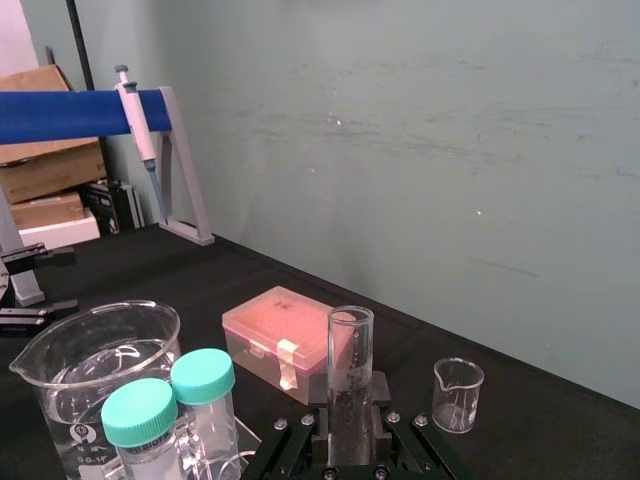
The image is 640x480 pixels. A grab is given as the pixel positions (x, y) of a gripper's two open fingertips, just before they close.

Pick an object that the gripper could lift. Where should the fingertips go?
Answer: [[419, 391], [493, 409]]

